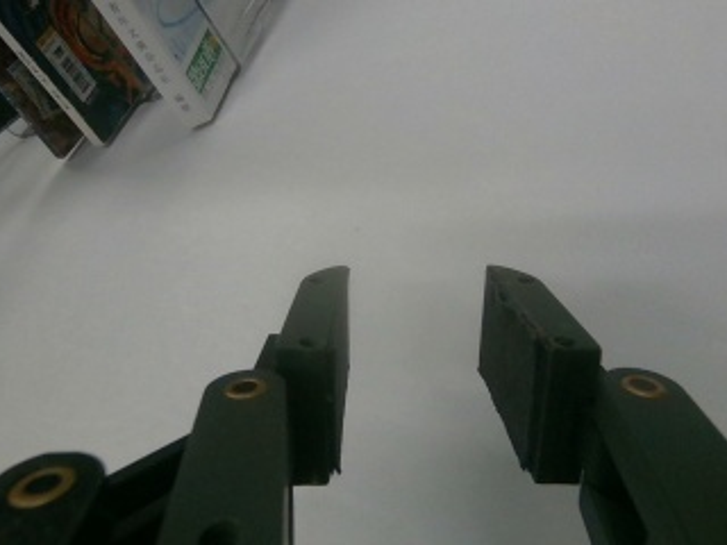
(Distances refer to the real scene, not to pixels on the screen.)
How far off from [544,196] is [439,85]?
8.8cm

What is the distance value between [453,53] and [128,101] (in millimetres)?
227

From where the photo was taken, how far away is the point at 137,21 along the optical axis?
23.9cm

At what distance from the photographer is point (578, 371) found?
7.2cm

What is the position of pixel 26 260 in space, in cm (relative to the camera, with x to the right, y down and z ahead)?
(-18.9, -0.7, 27.8)

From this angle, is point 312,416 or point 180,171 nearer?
point 312,416

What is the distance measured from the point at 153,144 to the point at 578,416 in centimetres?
29.6

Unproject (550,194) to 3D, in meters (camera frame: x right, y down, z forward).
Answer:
(0.062, -0.026, 0.162)

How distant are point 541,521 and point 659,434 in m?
0.062

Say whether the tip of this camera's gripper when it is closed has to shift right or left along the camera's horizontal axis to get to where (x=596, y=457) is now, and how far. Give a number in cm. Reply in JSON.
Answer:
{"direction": "right", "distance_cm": 2.2}

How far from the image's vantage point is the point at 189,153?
0.904 feet

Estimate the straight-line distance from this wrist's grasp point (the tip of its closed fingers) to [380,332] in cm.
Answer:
4.6

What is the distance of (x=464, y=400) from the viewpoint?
13.3 centimetres

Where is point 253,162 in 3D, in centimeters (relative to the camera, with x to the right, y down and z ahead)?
(-5.4, -5.4, 24.5)

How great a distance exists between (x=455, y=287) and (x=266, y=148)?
0.137 meters

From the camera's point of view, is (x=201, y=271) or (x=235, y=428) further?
(x=201, y=271)

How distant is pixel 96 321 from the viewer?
0.716 feet

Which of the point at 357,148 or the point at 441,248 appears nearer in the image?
the point at 441,248

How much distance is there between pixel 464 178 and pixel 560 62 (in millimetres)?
68

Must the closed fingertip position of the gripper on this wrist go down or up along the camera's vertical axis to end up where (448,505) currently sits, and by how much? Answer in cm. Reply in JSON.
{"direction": "down", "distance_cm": 5.0}

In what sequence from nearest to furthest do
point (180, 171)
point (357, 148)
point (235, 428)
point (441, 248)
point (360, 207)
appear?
point (235, 428)
point (441, 248)
point (360, 207)
point (357, 148)
point (180, 171)

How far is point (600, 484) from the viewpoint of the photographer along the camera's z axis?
2.64 inches

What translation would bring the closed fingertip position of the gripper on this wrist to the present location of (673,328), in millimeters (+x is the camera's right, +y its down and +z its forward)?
(67, 7, 10)

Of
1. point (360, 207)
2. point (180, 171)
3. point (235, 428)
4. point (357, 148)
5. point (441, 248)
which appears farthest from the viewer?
point (180, 171)

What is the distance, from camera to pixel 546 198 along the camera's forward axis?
0.162m

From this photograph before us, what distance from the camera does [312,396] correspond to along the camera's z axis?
0.074 metres

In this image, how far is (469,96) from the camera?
209 mm
